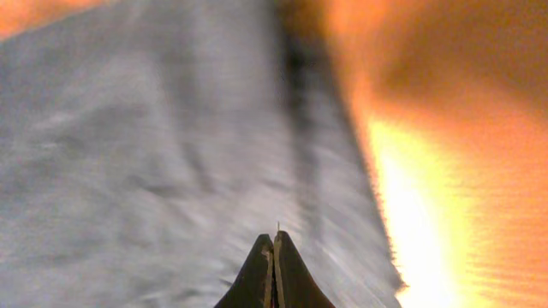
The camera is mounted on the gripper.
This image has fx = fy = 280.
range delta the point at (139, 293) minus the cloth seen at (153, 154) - 4.5 cm
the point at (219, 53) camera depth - 17.1 cm
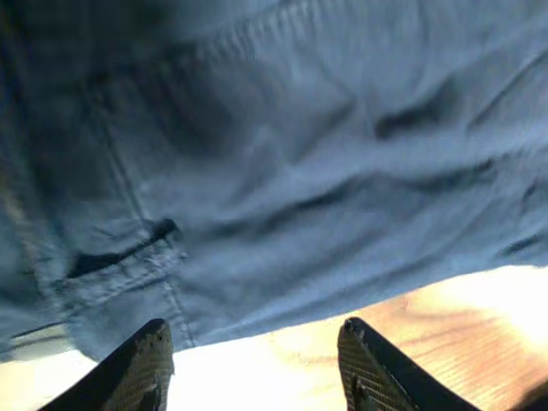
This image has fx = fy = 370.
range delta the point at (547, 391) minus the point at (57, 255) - 23.7 cm
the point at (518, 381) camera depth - 35.6 cm
